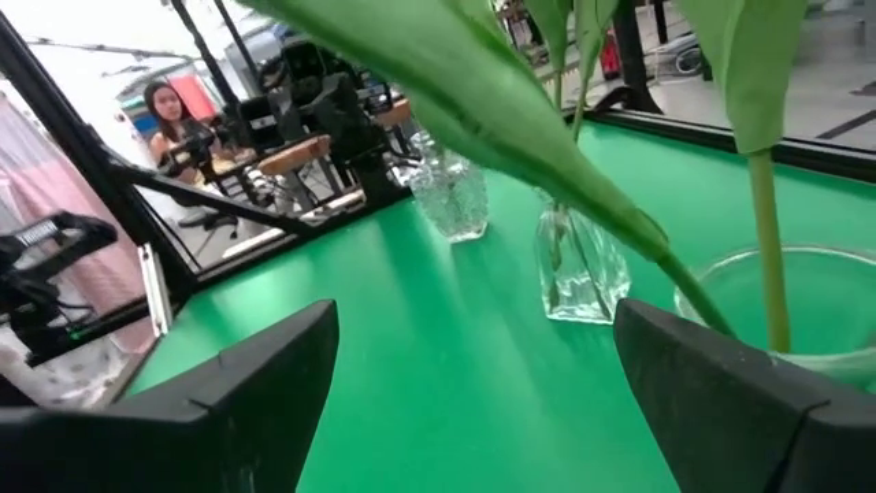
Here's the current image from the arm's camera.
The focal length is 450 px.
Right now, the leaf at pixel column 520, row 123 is 2.1 inches from the gripper tips.
